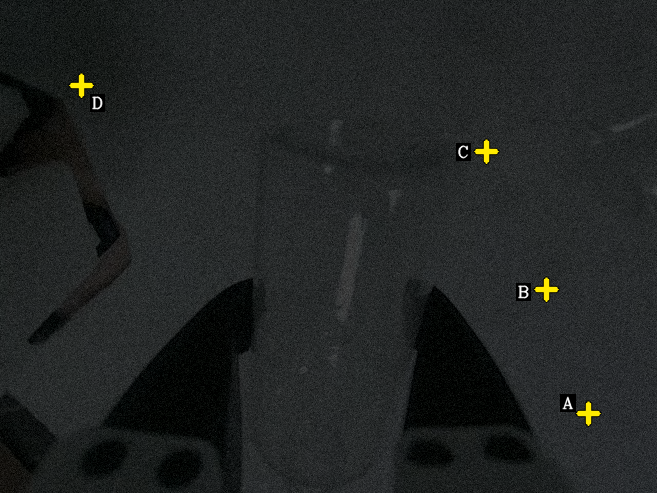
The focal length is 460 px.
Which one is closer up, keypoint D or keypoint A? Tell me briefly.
That's keypoint D.
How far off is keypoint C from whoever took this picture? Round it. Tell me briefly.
Somewhere near 18 cm.
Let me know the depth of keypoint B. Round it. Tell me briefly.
Close to 20 cm.
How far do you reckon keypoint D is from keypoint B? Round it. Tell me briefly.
Around 20 cm, point to point.
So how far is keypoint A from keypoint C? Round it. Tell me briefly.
Looks like 15 cm.
